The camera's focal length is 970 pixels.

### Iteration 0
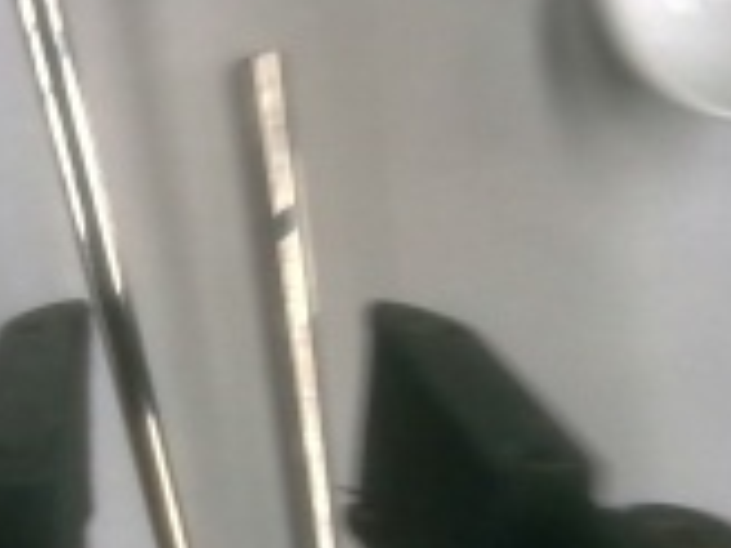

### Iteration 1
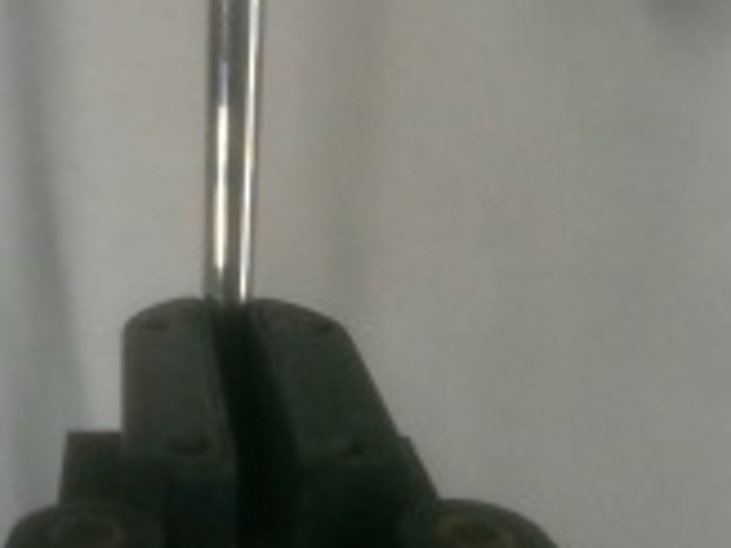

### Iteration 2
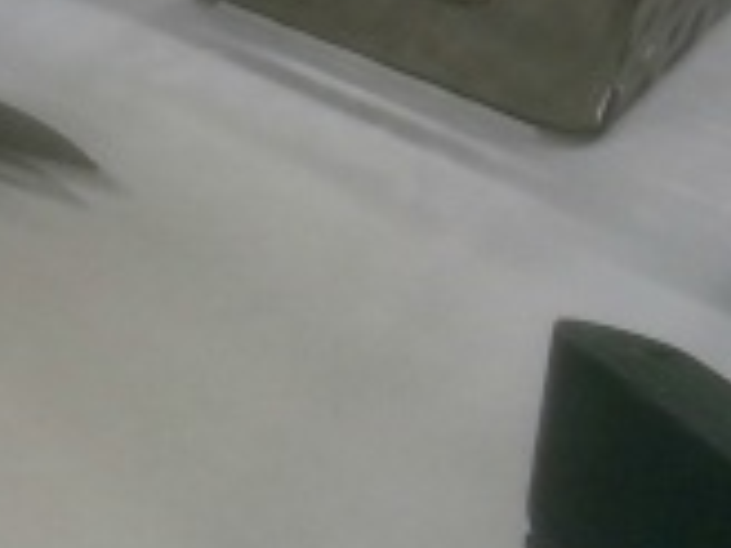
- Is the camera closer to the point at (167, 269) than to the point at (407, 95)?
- yes
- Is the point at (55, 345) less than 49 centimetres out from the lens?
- yes
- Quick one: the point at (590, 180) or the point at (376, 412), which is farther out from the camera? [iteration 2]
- the point at (590, 180)
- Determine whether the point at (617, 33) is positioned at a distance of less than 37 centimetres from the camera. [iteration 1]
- yes
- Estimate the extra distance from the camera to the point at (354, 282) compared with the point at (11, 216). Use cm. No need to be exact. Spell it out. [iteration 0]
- three centimetres
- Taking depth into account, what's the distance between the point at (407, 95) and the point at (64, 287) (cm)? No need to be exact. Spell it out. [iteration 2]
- twelve centimetres
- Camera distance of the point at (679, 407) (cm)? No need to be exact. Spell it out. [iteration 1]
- nineteen centimetres
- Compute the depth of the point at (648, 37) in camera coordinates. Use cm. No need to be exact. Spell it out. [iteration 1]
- eighteen centimetres
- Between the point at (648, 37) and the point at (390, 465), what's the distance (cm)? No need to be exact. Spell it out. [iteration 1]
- thirteen centimetres
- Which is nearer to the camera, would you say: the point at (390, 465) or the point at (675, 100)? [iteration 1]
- the point at (390, 465)
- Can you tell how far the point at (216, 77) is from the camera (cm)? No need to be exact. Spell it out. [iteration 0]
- eighteen centimetres
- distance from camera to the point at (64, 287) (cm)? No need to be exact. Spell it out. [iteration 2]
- twenty-four centimetres
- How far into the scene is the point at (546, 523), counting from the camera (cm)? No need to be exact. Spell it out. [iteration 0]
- eight centimetres
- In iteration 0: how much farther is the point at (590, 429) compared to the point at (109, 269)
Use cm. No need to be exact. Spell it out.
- four centimetres
